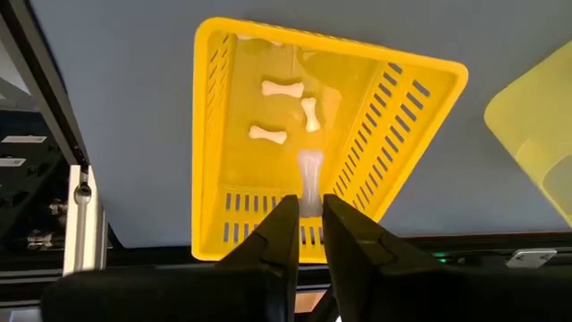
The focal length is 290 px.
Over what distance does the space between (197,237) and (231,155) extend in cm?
6.2

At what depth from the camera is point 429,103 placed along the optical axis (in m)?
0.139

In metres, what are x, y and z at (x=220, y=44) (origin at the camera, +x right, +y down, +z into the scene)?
(-0.028, -0.050, 0.126)

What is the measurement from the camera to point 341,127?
20.2cm

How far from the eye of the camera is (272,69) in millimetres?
171

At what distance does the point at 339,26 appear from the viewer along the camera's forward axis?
16.0 centimetres

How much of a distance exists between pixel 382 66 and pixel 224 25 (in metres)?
0.107

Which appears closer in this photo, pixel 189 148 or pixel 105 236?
pixel 189 148

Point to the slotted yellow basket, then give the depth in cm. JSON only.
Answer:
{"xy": [313, 143], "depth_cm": 21.0}

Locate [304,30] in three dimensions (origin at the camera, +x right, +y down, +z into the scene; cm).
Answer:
(1.1, -7.1, 16.0)

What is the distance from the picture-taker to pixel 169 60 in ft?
0.540

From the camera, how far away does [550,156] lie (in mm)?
153

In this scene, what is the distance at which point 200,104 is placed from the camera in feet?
0.389

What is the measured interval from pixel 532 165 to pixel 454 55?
7.7 cm

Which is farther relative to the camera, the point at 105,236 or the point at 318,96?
the point at 105,236

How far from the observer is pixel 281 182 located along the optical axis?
0.233 meters

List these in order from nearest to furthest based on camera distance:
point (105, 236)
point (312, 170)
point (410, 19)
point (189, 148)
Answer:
point (312, 170), point (410, 19), point (189, 148), point (105, 236)

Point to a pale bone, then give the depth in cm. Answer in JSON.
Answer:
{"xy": [309, 183], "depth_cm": 11.0}

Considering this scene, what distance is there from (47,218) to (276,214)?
341 millimetres
